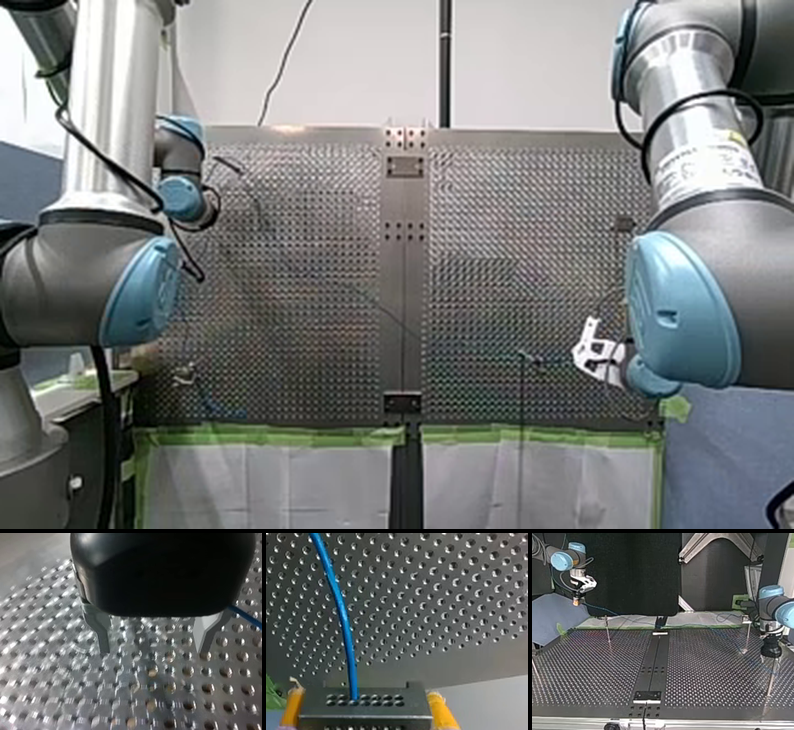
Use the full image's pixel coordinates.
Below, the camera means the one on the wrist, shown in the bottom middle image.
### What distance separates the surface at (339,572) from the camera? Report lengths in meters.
0.393 m

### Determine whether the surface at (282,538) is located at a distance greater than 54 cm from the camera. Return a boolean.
False

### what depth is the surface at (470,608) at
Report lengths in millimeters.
420 mm

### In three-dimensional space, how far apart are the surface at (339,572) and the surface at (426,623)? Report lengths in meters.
0.119 m

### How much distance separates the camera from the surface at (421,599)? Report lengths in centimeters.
41.3 cm

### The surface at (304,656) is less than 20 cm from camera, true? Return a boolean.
False

